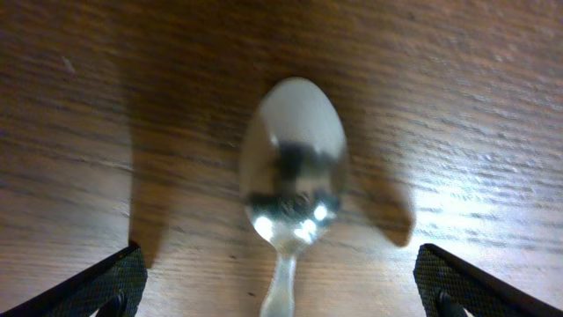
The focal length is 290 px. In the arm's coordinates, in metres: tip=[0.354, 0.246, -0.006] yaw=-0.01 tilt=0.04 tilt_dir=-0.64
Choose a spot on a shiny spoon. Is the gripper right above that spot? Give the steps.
Shiny spoon: pixel (294, 157)
Where the gripper would land: (279, 260)
Error right in the picture ≈ 0.004 m
Error up in the picture ≈ 0.041 m
Picture right, in the arm's axes = (cos(yaw), sin(yaw)) = (cos(-0.01), sin(-0.01)) = (1.000, -0.010)
Picture up, in the arm's axes = (-sin(yaw), cos(yaw)) = (0.010, 1.000)
Move = error right × picture right + error up × picture up = 0.004 × (1.000, -0.010) + 0.041 × (0.010, 1.000) = (0.004, 0.041) m
New position = tip + move = (0.354, 0.246) + (0.004, 0.041) = (0.358, 0.287) m
Length of the move = √(0.004² + 0.041²) = 0.041 m
Lined up (within 0.02 m)? 0.041 ≥ 0.02, so no
